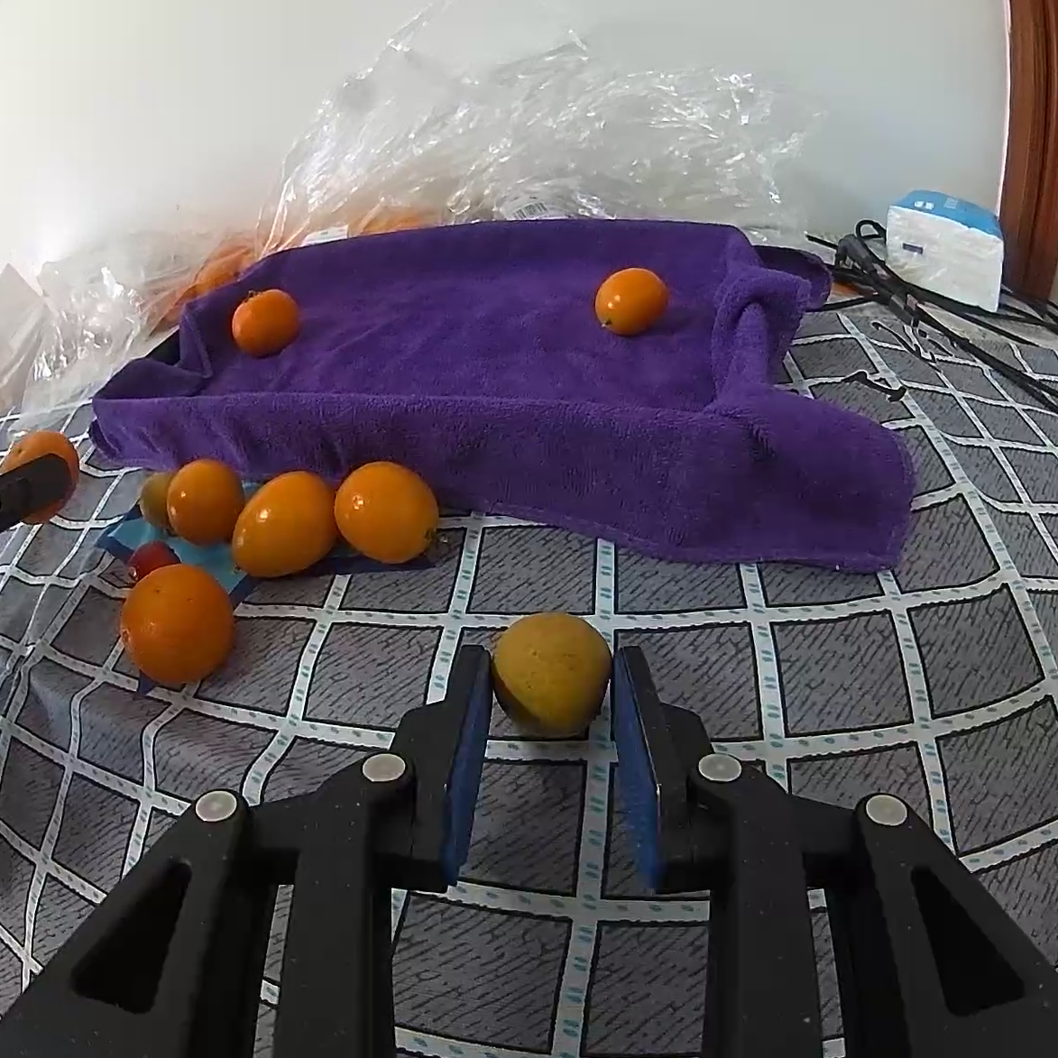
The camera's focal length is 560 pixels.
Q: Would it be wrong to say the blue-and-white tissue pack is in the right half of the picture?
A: No
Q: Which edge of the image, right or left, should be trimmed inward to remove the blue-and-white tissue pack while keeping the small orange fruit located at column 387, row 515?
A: Right
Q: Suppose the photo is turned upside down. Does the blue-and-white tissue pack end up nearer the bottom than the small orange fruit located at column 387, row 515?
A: Yes
